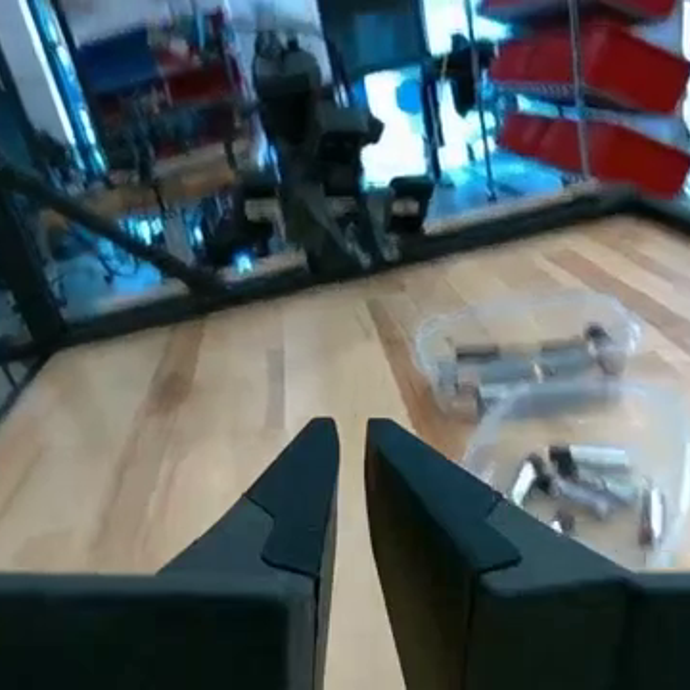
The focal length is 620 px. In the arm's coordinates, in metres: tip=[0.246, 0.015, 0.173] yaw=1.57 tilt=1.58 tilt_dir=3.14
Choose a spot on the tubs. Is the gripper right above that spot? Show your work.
Tubs: at (537, 401)
Spot straight below the gripper: below the picture
Offset right in the picture ≈ 0.110 m
Offset up in the picture ≈ 0.287 m
Picture right, in the arm's axes = (cos(yaw), sin(yaw)) = (cos(1.57), sin(1.57)) = (0.001, 1.000)
Picture up, in the arm's axes = (-sin(yaw), cos(yaw)) = (-1.000, 0.001)
Move = offset right × picture right + offset up × picture up = 0.110 × (0.001, 1.000) + 0.287 × (-1.000, 0.001) = (-0.287, 0.110) m
New position = tip + move = (0.246, 0.015) + (-0.287, 0.110) = (-0.041, 0.125) m
Length of the move = √((-0.287)² + 0.110²) = 0.307 m
Lined up (within 0.02 m)? 0.307 ≥ 0.02, so no
